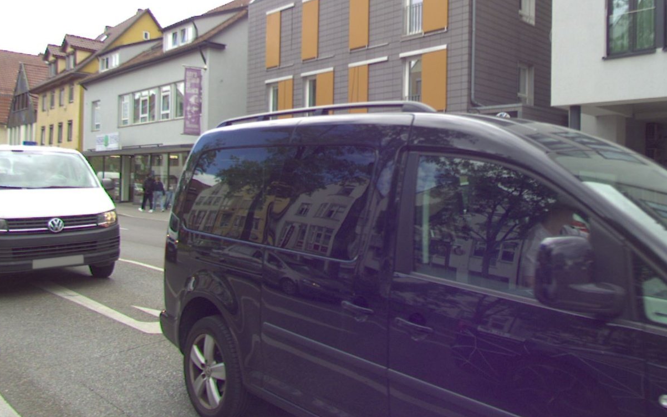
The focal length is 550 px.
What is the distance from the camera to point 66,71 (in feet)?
144

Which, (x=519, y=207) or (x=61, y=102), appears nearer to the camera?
(x=519, y=207)

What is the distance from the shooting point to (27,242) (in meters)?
7.15

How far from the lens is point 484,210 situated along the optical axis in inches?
94.6

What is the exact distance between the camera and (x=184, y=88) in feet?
87.8

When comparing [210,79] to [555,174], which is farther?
[210,79]

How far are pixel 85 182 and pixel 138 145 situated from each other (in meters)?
25.8

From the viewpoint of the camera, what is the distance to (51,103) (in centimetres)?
4602

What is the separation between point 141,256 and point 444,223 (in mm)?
8324

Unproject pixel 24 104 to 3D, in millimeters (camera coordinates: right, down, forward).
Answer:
(-27510, -9171, 51835)

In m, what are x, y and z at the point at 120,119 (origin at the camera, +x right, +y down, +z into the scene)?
(-13.15, -5.45, 35.54)

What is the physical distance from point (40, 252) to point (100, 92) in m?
33.3

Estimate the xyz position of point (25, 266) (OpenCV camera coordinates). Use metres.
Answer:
(-3.73, 0.67, 7.20)

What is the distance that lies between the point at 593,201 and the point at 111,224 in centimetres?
751

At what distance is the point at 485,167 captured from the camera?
2453 millimetres

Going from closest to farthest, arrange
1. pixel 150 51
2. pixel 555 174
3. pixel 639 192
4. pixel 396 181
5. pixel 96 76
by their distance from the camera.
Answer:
1. pixel 639 192
2. pixel 555 174
3. pixel 396 181
4. pixel 150 51
5. pixel 96 76

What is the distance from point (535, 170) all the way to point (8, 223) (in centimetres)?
702

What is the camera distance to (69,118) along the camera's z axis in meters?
42.3

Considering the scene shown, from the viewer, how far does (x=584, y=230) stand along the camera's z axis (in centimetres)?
258

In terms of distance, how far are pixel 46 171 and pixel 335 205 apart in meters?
6.19

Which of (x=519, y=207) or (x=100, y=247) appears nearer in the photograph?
(x=519, y=207)

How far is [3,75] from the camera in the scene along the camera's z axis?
61118 mm

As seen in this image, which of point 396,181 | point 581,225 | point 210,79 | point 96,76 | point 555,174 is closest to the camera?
point 555,174
